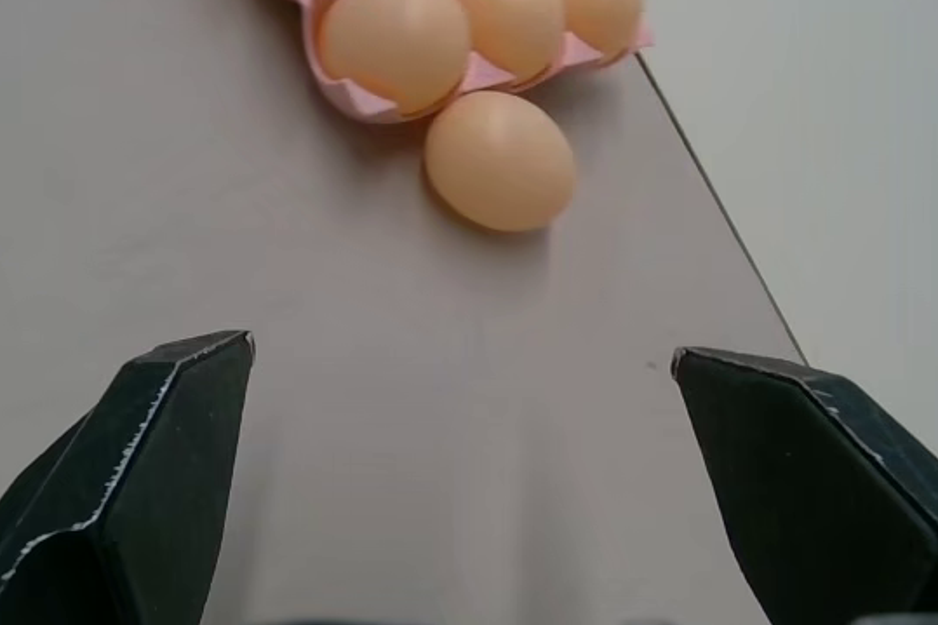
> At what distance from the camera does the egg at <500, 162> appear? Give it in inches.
I'd estimate 7.7 inches.
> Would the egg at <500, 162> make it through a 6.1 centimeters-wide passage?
Yes.
